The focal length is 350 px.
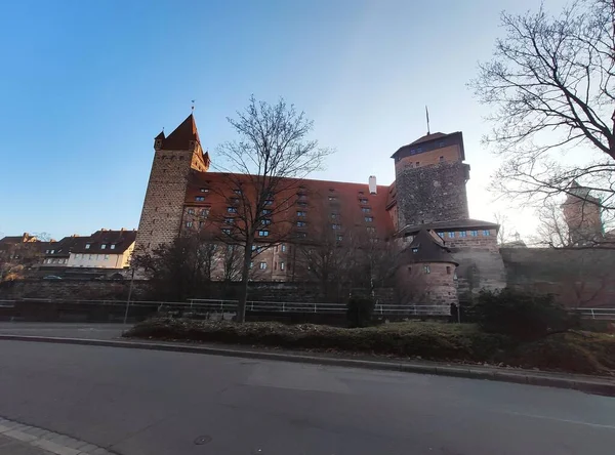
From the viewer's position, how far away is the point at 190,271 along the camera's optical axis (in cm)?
2750

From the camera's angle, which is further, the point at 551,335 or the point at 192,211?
the point at 192,211

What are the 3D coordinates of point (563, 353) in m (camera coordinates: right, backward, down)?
(5.67, -7.68, 2.78)

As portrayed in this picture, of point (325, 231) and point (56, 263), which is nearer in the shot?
point (325, 231)

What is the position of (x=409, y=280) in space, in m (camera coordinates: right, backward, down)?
(9.41, -31.95, 4.87)

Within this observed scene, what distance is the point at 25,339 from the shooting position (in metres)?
13.2

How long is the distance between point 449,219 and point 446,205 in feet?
7.36

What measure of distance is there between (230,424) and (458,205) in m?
46.9

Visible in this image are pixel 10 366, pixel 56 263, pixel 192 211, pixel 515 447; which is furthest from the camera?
pixel 56 263

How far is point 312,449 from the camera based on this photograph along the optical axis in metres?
3.60

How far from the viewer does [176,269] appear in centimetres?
2716

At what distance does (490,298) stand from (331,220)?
23981 mm

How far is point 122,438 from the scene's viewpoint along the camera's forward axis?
392cm

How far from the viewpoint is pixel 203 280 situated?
92.9 ft

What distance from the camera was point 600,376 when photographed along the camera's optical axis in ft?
23.2

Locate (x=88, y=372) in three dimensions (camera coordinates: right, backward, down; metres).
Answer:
(-4.59, -7.27, 3.04)

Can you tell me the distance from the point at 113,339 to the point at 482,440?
1252cm

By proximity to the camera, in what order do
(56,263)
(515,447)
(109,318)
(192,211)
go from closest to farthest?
(515,447) → (109,318) → (192,211) → (56,263)

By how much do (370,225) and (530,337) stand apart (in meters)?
32.9

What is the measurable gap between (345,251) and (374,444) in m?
26.1

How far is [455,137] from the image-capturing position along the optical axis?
48781 mm

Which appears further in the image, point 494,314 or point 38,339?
point 38,339

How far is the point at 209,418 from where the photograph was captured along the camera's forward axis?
4477 millimetres
